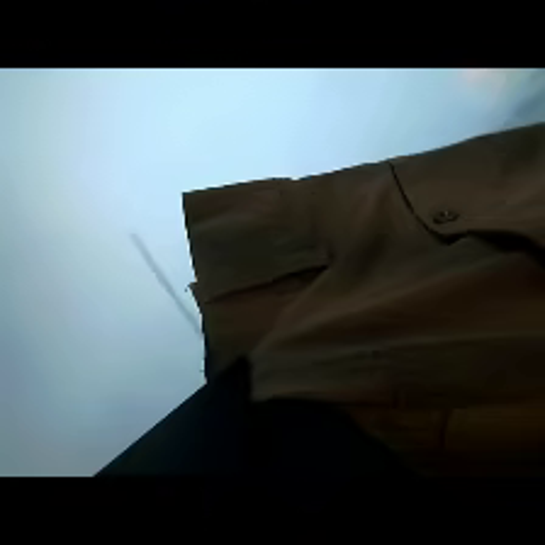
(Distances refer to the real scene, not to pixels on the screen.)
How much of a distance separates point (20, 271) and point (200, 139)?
0.112 metres

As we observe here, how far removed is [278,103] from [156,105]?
54 millimetres

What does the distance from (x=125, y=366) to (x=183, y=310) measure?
43 millimetres

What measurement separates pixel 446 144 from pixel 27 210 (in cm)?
19.4

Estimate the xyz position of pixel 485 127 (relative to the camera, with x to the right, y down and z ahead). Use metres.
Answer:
(0.096, -0.064, 0.243)

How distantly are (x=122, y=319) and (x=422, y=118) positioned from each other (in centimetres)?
16.5

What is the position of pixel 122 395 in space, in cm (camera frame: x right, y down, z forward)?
(-6.6, 5.7, 29.5)

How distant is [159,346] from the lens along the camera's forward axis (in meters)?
0.286

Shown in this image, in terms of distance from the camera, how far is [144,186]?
0.268 metres

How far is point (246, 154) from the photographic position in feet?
0.848

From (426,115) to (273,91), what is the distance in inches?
2.57

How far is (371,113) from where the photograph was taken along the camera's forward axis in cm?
24.7

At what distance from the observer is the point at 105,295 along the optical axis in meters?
0.284

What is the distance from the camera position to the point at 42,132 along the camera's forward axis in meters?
0.270

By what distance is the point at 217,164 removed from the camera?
261 mm

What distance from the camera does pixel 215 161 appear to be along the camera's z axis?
0.261 metres

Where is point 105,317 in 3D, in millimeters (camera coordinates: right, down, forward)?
(-73, 17, 287)

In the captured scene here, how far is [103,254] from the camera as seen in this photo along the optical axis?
0.279 meters
